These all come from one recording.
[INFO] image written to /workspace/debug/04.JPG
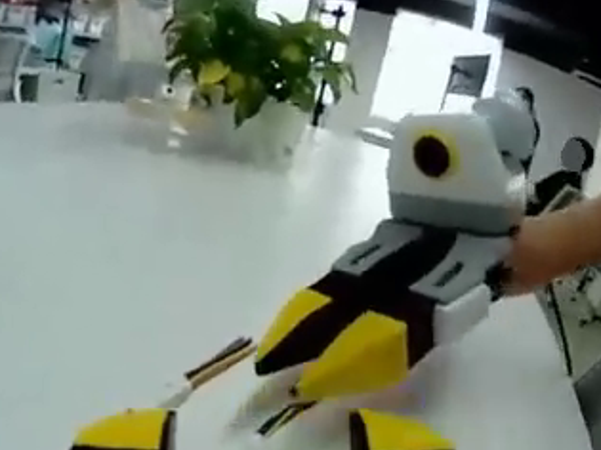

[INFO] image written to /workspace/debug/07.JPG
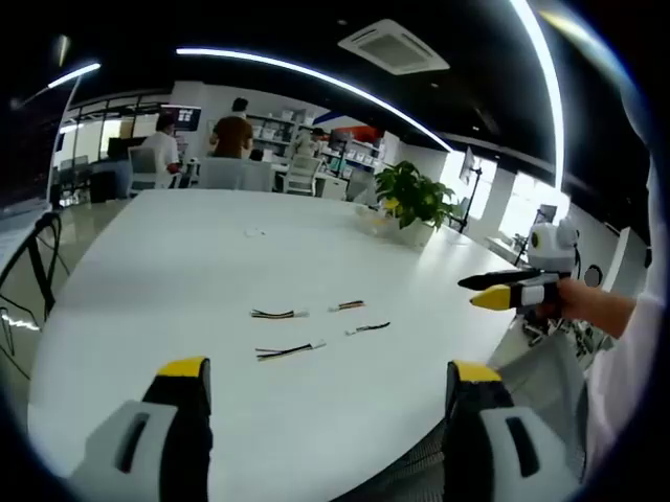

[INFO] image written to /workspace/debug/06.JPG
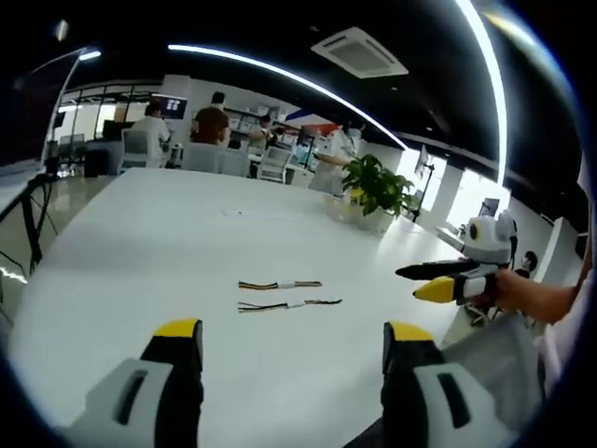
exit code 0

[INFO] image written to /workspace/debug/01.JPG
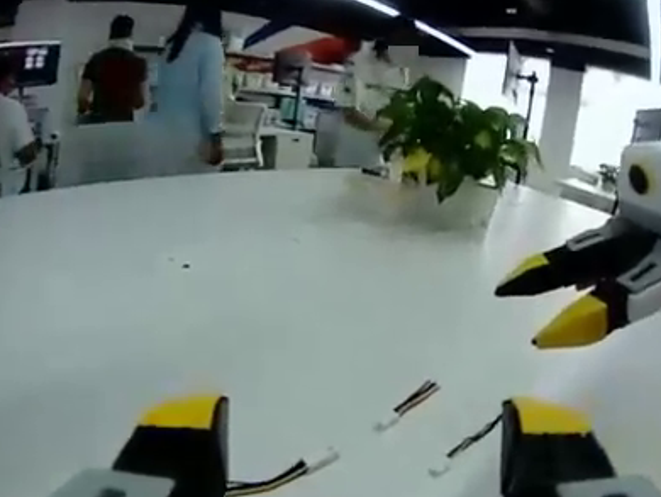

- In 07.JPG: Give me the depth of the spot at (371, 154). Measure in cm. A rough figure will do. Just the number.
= 581
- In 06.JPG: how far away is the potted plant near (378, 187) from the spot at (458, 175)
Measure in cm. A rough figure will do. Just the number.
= 514
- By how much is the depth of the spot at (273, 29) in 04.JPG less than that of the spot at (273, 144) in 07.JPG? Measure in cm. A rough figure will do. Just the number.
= 504
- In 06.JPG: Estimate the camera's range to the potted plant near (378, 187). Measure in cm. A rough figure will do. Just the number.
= 77
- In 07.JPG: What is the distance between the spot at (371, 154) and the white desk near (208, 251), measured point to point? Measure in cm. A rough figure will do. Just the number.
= 632
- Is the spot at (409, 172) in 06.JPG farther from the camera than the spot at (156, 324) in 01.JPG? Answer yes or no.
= Yes.
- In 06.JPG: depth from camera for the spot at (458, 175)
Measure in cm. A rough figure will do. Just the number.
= 376
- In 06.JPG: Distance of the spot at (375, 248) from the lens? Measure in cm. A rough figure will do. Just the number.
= 67
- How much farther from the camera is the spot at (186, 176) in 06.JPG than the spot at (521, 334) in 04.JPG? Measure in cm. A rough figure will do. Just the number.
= 49
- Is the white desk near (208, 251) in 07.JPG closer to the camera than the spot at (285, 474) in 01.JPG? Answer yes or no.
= No.
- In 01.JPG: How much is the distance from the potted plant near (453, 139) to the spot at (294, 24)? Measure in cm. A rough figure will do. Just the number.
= 584
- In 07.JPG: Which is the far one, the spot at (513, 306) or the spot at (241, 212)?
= spot at (241, 212)
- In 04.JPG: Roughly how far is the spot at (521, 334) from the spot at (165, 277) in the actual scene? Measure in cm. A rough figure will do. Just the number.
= 33
